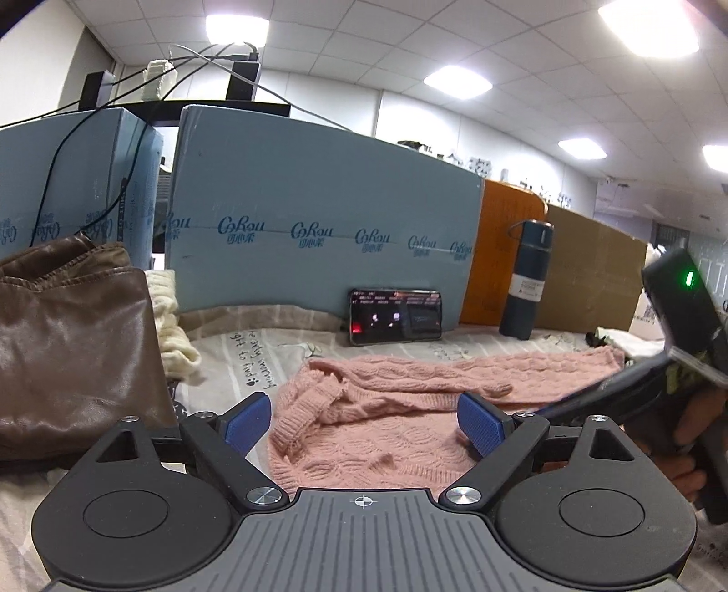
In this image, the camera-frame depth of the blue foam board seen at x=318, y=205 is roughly 394 mm.
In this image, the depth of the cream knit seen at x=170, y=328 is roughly 279 mm.
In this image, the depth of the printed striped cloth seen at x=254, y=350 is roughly 334 mm.
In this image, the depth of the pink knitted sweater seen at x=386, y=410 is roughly 271 mm.
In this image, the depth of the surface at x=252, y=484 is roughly 64 mm.
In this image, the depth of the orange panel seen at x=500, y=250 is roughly 606 mm.
